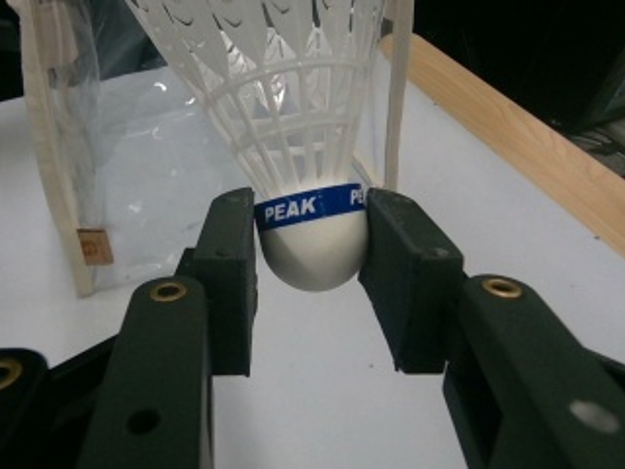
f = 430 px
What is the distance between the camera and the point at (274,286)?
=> approximately 0.297 meters
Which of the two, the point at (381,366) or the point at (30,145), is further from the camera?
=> the point at (30,145)
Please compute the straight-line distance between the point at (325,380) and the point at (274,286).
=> approximately 0.074 meters
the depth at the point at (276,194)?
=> approximately 0.093 meters
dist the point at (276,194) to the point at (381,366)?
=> approximately 0.196 meters
